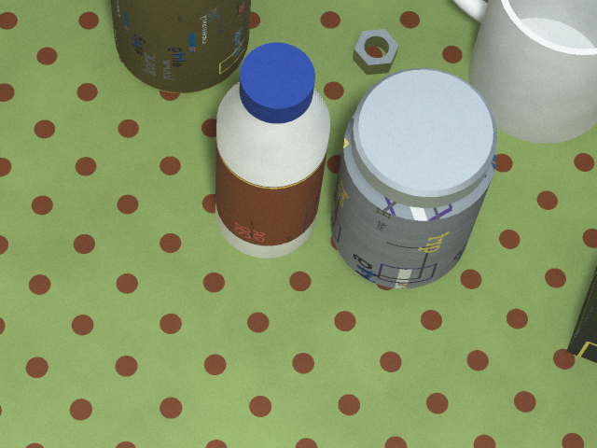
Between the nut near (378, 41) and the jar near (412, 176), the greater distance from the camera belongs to the nut.
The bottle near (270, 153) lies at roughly 66.0 centimetres from the camera.
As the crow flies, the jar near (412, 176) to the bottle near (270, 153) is 5.9 centimetres.
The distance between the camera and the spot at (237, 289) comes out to 74.5 centimetres.
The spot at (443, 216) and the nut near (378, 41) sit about 15.3 centimetres from each other.
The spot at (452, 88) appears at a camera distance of 67.5 centimetres.
